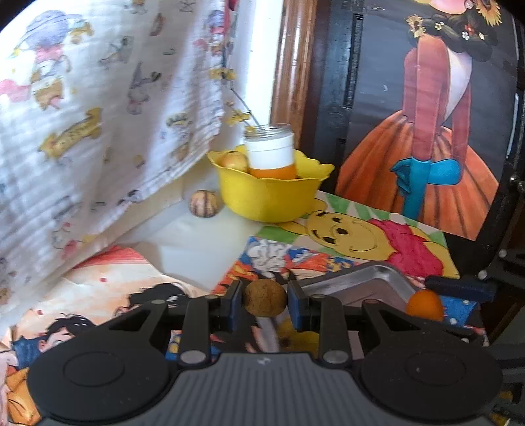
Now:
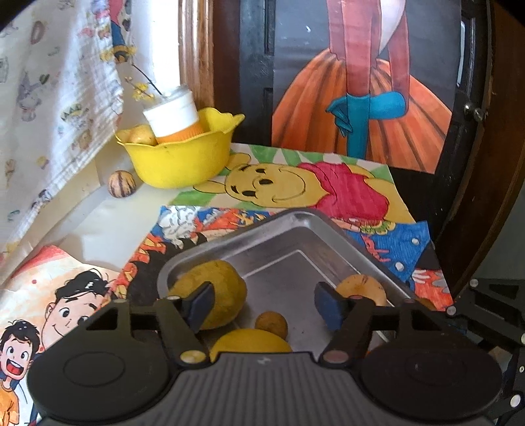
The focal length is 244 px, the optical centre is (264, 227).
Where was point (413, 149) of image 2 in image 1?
[461, 216]
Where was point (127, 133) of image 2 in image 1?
[219, 156]
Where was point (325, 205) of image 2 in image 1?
[394, 262]
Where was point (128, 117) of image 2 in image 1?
[220, 140]
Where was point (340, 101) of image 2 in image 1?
[404, 163]
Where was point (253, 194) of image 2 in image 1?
[332, 241]
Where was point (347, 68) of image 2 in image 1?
[415, 132]
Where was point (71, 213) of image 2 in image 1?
[150, 219]
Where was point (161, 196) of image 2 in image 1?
[243, 225]
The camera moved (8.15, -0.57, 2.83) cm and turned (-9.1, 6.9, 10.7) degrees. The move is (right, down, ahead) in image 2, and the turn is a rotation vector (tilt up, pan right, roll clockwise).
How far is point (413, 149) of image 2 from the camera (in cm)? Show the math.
Match in image 1: (461, 216)
Lens distortion: too large to triangulate
Depth by eye ≈ 66.8 cm
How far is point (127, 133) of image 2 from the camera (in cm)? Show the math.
Match in image 1: (219, 156)
Lens distortion: too large to triangulate
Depth by eye ≈ 34.9 cm
